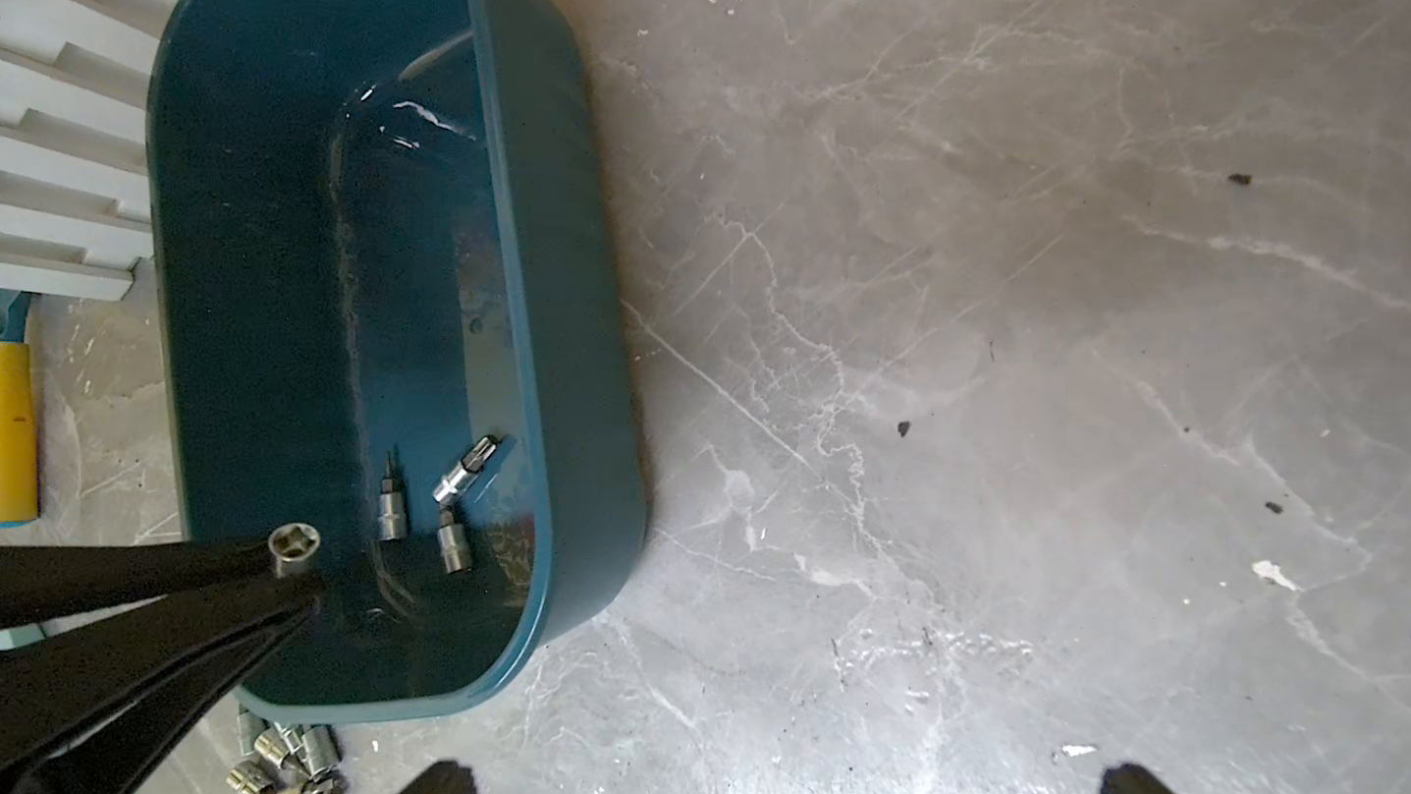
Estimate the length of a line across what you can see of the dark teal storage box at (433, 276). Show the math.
Real size ≈ 16.8 cm
Edges: (163, 313), (611, 253)
Size in the image = sqrt((611 - 163)^2 + (313 - 253)^2) = 452 px
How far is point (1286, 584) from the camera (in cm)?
17.1
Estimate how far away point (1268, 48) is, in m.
0.174
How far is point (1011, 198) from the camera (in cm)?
19.7
